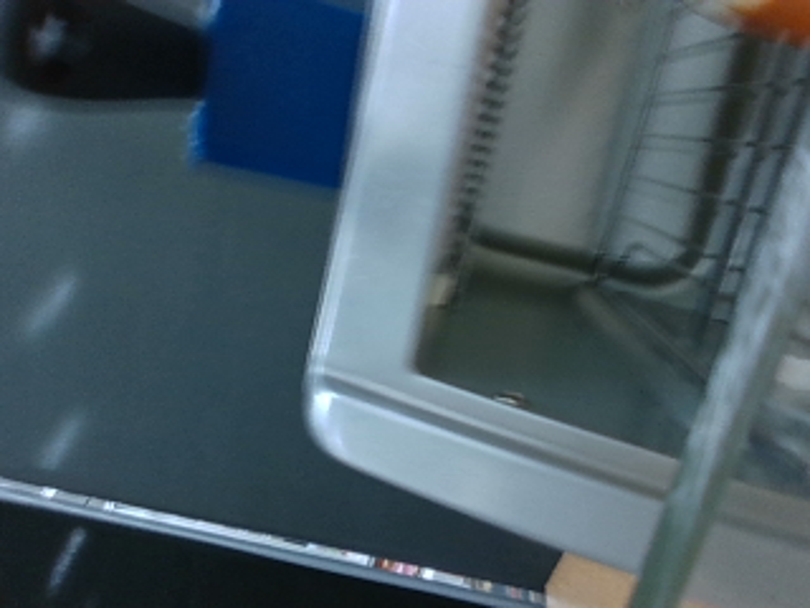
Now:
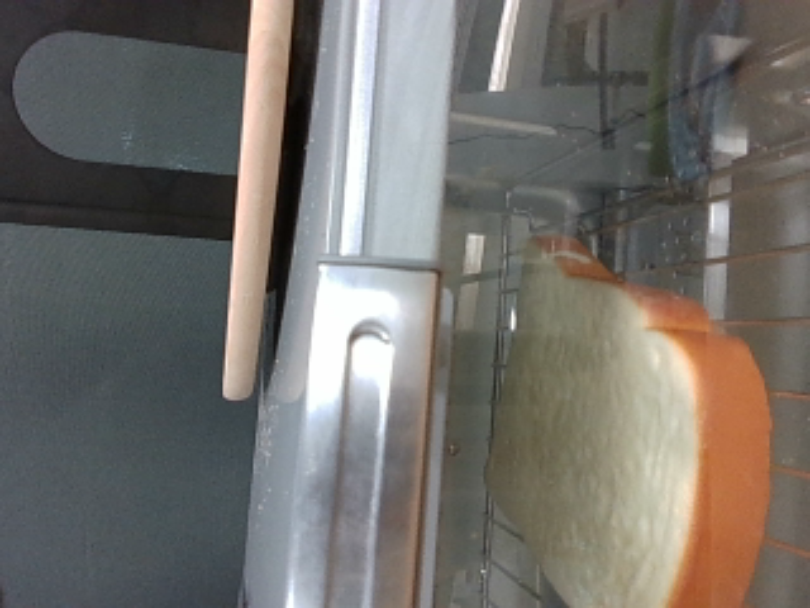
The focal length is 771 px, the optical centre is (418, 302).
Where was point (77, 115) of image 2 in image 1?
out of view
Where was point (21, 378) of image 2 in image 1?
out of view
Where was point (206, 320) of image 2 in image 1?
out of view
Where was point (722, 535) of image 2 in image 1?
out of view
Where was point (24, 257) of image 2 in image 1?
out of view
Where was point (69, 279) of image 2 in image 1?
out of view
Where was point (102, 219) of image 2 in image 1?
out of view
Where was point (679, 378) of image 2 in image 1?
out of view
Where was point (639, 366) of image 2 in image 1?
out of view
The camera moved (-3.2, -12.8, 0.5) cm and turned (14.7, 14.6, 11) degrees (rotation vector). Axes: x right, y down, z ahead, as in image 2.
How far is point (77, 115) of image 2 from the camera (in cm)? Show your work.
In image 1: out of view, so can't triangulate
Depth by eye: about 41.4 cm
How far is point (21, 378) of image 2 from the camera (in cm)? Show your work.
In image 1: out of view, so can't triangulate
Depth by eye: about 45.9 cm
